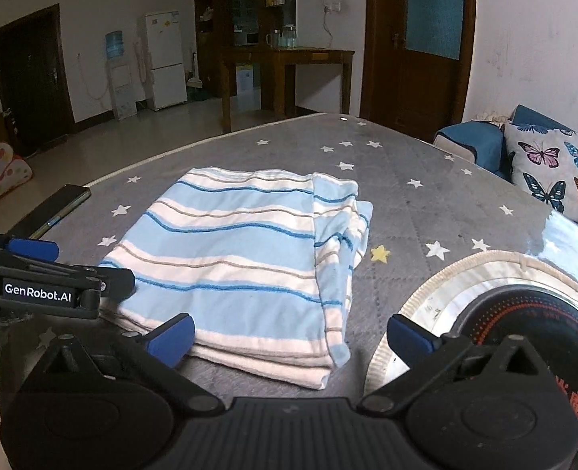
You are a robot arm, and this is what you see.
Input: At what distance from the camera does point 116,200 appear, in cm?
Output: 34.5 centimetres
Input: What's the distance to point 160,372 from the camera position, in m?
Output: 0.066 metres
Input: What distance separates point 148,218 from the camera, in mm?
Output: 251 millimetres
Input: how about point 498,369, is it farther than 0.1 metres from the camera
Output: No
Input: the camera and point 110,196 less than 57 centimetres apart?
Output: Yes
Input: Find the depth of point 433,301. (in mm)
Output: 216 millimetres
